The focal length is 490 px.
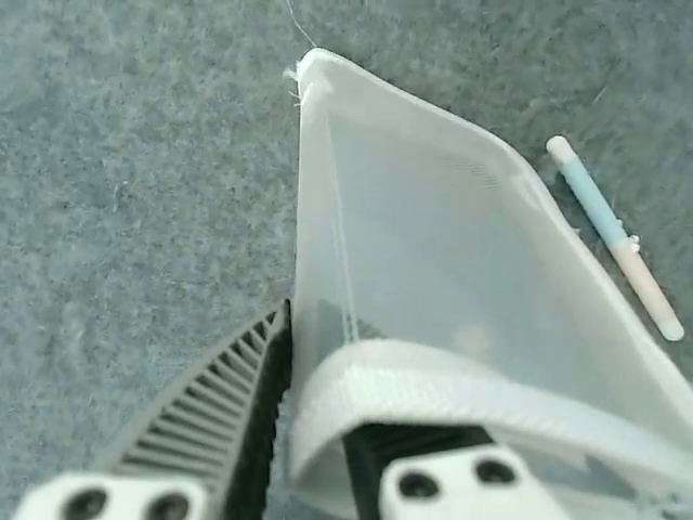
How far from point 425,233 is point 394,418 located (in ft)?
0.535

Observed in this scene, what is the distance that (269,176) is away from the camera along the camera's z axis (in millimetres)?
259

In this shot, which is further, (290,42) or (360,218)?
(290,42)

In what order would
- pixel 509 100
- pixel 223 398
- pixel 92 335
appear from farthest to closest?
1. pixel 509 100
2. pixel 92 335
3. pixel 223 398

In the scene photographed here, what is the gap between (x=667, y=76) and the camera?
11.28 inches

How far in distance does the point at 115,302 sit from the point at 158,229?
1.74 inches

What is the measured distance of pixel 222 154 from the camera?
0.256m

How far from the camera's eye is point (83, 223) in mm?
249

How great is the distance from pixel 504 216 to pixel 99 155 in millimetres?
212

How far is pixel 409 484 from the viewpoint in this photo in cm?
7.3

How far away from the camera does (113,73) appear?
24.7cm

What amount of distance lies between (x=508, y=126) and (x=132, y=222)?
21.0 centimetres

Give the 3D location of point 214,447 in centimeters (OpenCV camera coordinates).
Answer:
(-2.2, 3.2, 8.4)

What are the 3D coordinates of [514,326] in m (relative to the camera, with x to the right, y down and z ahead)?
(0.083, 0.032, 0.241)

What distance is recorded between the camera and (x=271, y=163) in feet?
0.850

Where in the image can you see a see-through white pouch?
[433, 249]

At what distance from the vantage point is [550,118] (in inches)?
10.95

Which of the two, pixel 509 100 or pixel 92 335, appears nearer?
pixel 92 335
